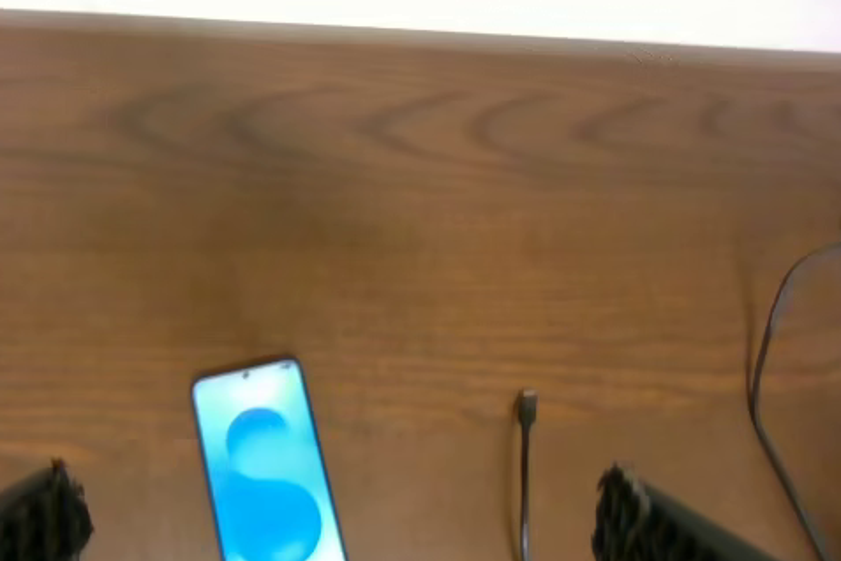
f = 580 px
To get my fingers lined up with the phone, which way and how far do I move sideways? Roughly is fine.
About 5 centimetres to the left.

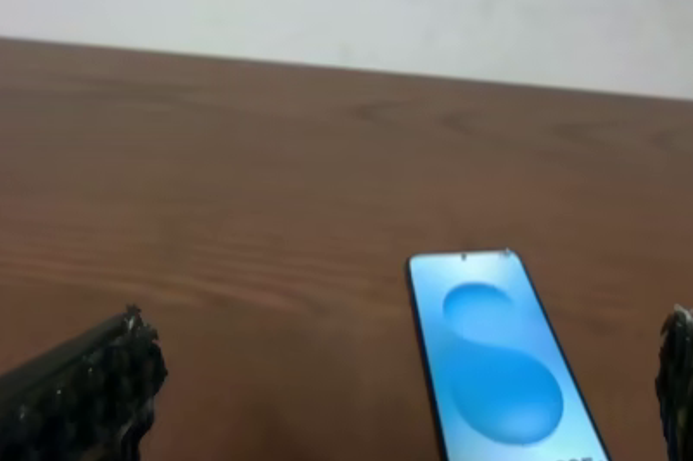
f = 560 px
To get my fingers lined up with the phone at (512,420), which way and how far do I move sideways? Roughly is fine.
About 5 centimetres to the right.

